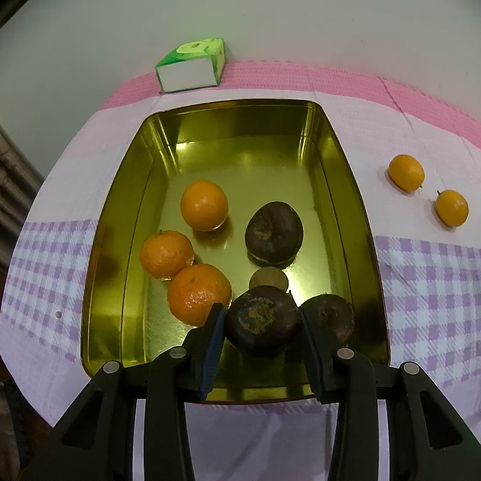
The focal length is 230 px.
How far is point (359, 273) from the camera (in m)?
0.138
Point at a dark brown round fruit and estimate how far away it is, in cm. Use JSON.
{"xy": [262, 323], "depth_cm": 10.2}
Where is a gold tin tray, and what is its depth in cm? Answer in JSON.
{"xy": [264, 151], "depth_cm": 21.3}
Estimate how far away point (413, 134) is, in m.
0.242
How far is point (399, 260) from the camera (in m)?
0.166
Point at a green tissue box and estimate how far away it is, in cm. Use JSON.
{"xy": [196, 64], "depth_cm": 24.5}
